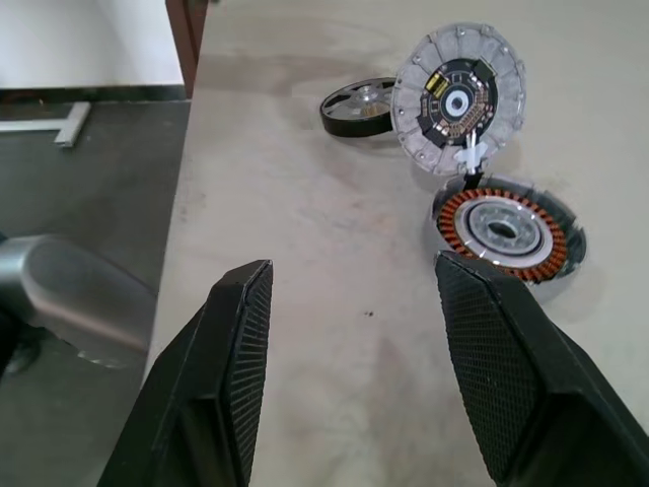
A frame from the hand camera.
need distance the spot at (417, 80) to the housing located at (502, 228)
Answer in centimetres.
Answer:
10.9 centimetres.
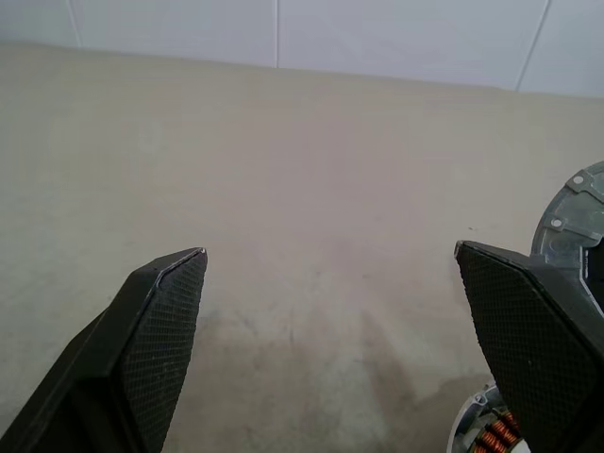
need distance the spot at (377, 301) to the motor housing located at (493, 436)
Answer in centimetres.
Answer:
7.5 centimetres.
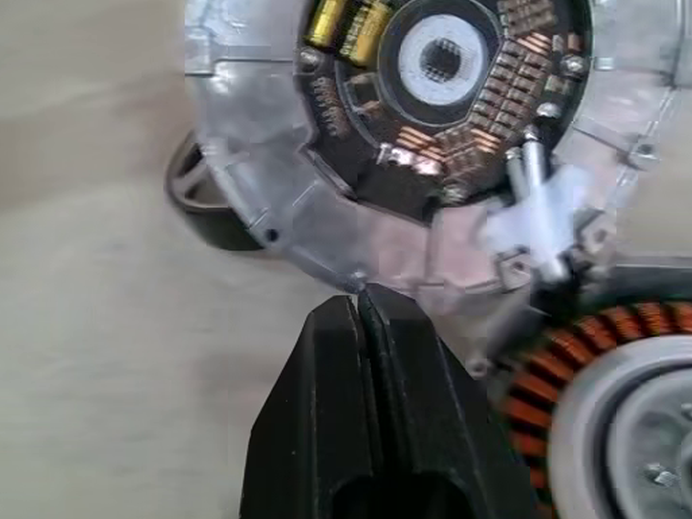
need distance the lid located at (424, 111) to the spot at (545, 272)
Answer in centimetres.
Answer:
4.3 centimetres.
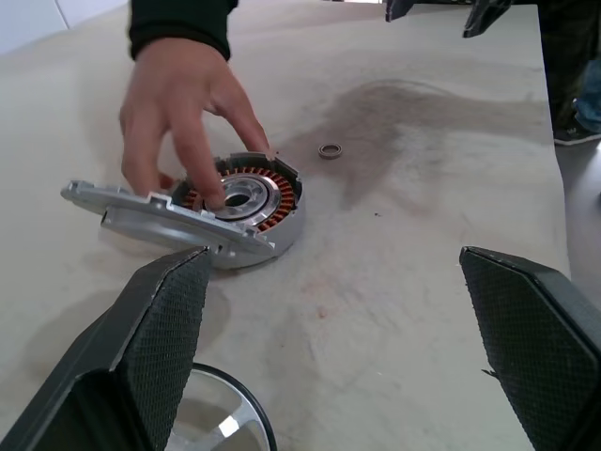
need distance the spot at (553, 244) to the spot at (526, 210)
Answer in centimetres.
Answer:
3.0 centimetres.
